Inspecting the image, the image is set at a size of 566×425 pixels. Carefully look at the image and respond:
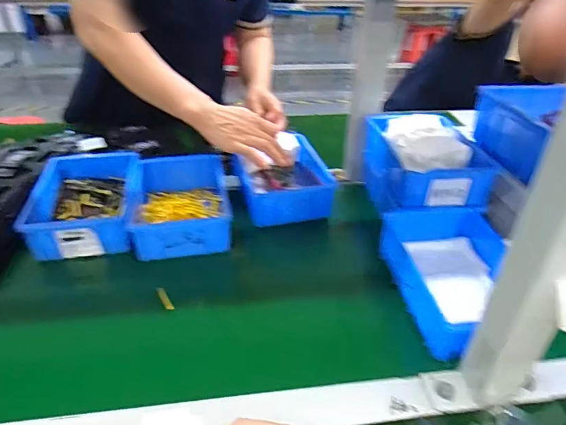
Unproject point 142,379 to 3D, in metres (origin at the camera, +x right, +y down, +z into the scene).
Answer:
(-0.252, 0.299, 0.759)

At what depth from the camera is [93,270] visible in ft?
1.951

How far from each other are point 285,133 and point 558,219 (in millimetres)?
553

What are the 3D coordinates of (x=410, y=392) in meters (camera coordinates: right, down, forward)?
(0.127, 0.179, 0.421)

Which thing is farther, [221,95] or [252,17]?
[221,95]

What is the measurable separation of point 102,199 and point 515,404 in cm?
61.7

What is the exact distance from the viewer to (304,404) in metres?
0.410

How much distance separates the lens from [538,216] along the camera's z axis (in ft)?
1.019

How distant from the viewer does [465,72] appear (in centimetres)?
122.2

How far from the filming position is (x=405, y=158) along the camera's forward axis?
0.602 meters

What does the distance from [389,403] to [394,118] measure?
455mm

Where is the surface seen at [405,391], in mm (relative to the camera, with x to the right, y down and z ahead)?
(122, 178, 422)

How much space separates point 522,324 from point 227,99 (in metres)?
0.893

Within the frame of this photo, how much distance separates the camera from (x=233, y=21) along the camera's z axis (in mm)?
887

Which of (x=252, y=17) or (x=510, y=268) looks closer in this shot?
(x=510, y=268)

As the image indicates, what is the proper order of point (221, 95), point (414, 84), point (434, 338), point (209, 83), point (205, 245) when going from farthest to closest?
point (414, 84) → point (221, 95) → point (209, 83) → point (205, 245) → point (434, 338)

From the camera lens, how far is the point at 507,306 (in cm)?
35.6

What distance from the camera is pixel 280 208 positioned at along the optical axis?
656mm

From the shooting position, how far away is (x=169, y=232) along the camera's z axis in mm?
574

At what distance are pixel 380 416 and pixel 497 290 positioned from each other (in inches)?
6.18

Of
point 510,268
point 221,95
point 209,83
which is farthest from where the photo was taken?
point 221,95

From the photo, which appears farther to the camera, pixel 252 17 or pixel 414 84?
pixel 414 84

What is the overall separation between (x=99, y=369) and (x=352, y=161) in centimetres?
60.6
